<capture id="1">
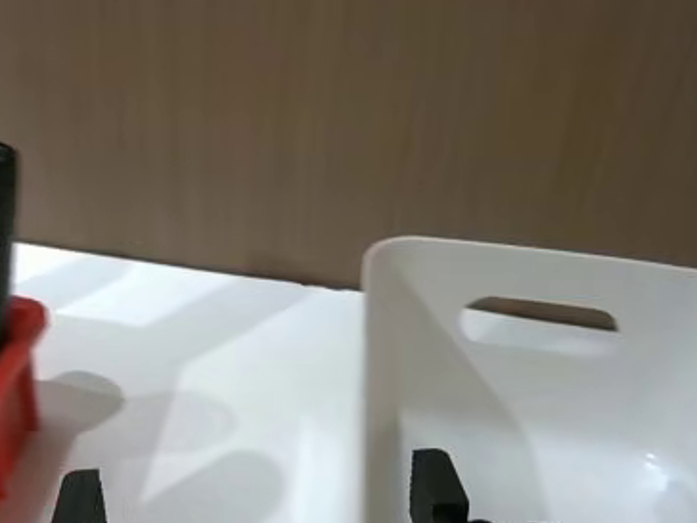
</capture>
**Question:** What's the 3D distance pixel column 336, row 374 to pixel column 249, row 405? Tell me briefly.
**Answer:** I'd say 6.0 centimeters.

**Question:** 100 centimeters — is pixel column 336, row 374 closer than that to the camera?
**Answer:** Yes

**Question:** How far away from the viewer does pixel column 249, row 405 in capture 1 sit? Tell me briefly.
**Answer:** It's about 43.4 centimeters away.

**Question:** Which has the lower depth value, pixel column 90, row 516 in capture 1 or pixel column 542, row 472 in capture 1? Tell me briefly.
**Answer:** Pixel column 90, row 516 in capture 1 is in front.

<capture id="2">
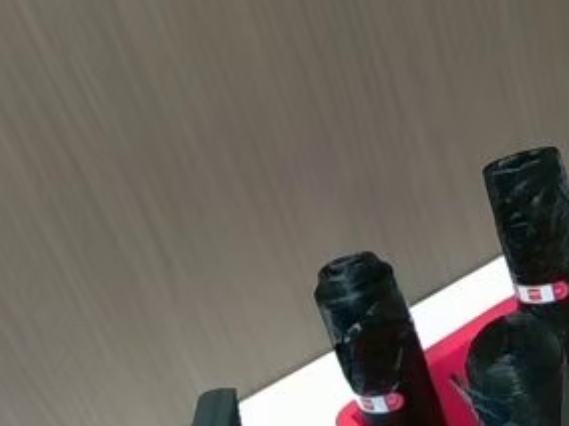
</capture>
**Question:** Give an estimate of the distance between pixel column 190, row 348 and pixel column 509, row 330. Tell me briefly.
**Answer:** My estimate is 33.8 centimeters.

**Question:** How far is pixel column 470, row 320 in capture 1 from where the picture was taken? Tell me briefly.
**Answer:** Estimated at 53.0 centimeters.

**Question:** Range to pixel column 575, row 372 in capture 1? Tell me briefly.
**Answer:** About 42.4 centimeters.

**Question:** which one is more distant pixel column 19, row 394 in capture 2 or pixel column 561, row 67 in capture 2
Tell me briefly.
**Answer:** Pixel column 561, row 67 in capture 2 is further.

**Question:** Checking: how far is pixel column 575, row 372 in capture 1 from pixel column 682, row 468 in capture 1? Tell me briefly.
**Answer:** Close to 7.3 centimeters.

